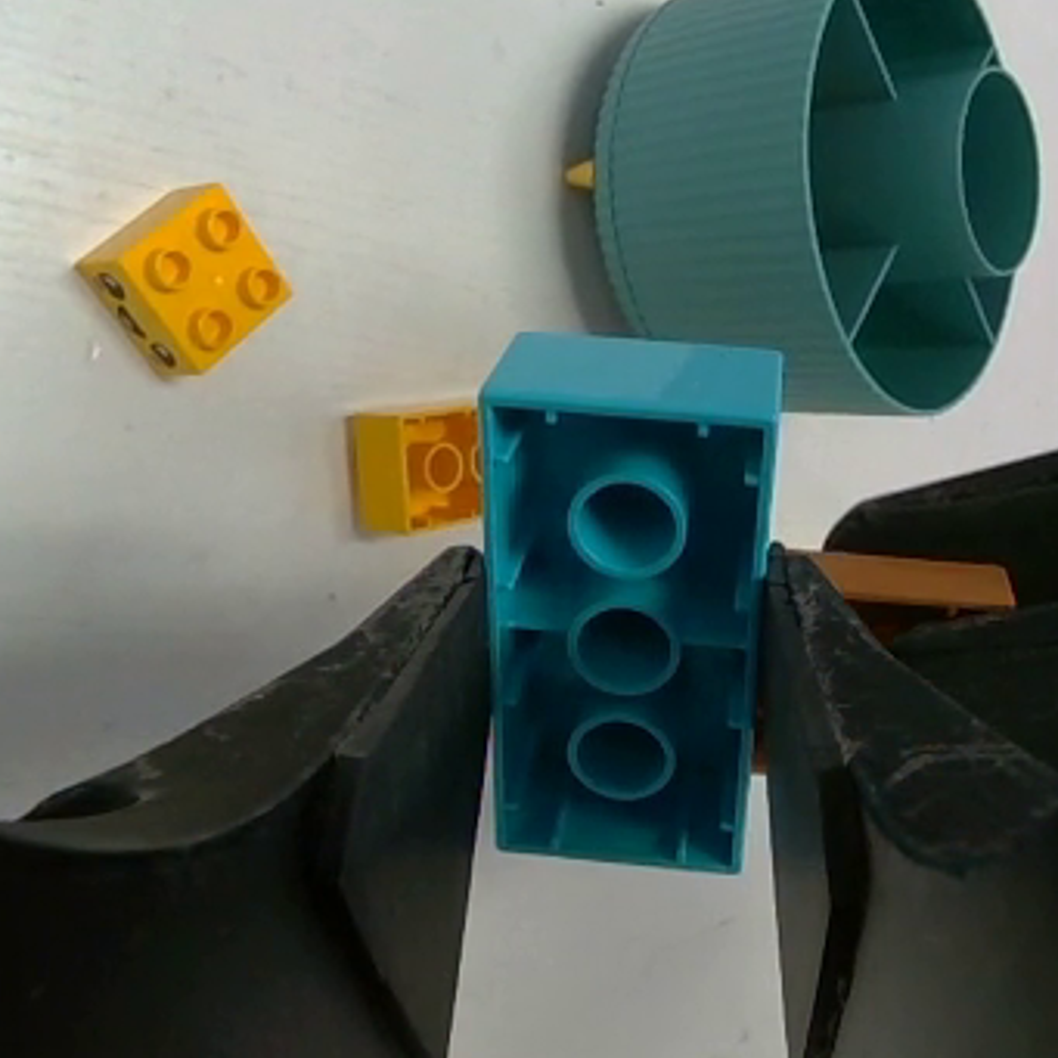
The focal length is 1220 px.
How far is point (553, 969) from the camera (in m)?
0.394
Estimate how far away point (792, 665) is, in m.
0.109
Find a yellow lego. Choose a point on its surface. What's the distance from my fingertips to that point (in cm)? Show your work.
Where the fingertips would meet: pixel (627, 580), depth ≈ 14.9 cm
Yellow lego: pixel (187, 277), depth ≈ 26.5 cm
Ahead = object depth - fingertip depth = 26.5 - 14.9 = 11.6 cm
Right of the fingertips ≈ -10.0 cm
Down from the fingertips ≈ -5.3 cm
Total distance = sqrt(ahead^2 + right^2 + down^2) = sqrt(11.6^2 + (-10.0)^2 + (-5.3)^2) = 16.2 cm
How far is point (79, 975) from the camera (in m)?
0.051
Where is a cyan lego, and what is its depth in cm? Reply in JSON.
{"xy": [628, 448], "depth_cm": 13.5}
